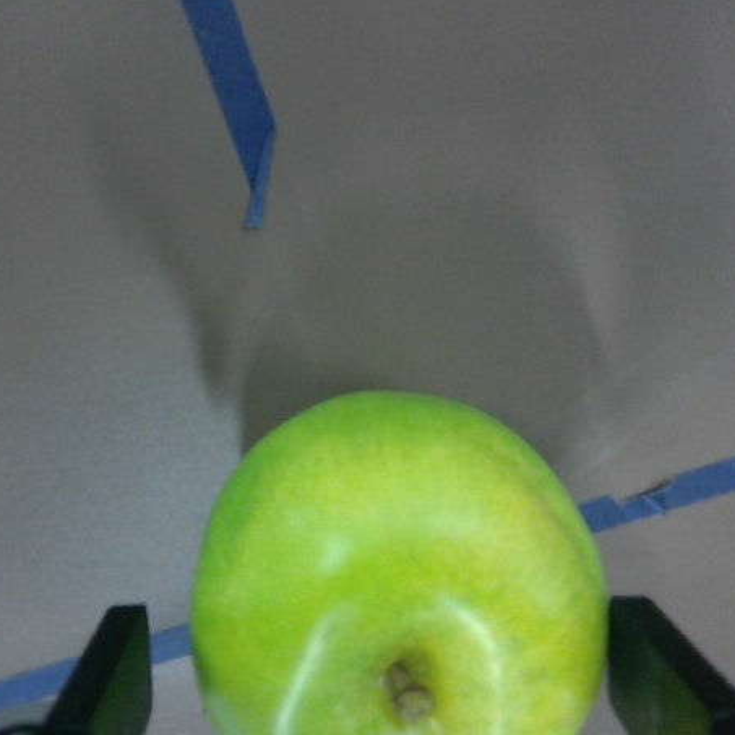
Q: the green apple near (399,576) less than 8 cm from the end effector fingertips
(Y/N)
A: Y
